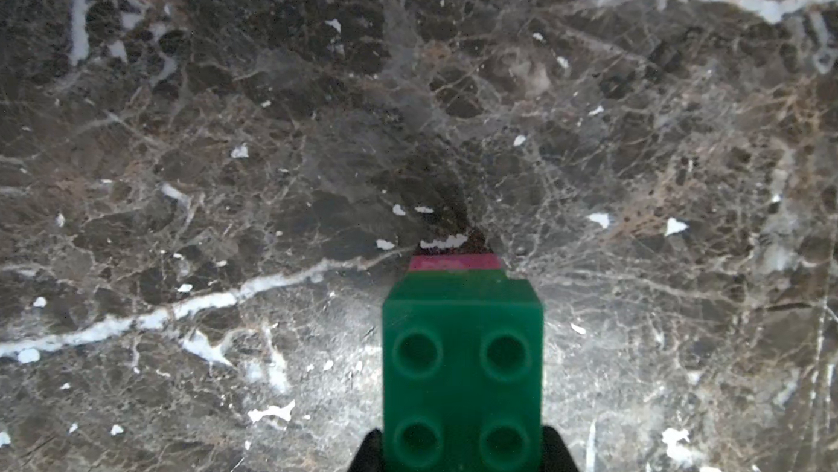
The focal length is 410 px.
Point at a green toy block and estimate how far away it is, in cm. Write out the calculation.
Location: (459, 321)
Edges: (383, 428), (541, 428)
Apparent size = 541 - 383 = 158 px
Actual size: about 3.0 cm
Distance from the camera = focal length * actual size / apparent size = 410 * 3.0 / 158 = 7.8 cm
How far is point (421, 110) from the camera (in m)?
0.146
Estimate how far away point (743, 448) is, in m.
0.164
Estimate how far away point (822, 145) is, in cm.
14.9
